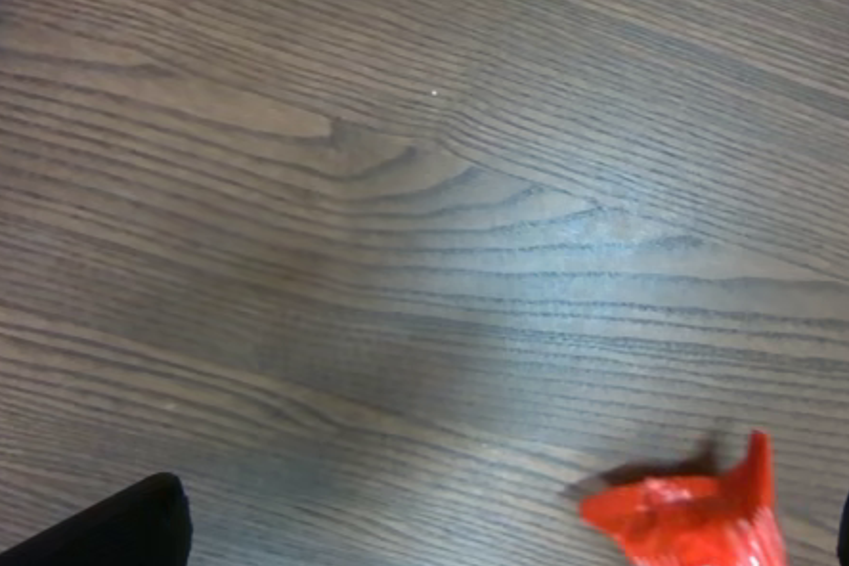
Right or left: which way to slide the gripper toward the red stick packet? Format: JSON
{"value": "right"}

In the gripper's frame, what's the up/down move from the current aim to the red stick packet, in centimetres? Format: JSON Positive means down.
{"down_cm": 15.3}

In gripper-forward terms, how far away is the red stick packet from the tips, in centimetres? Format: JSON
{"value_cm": 14.0}

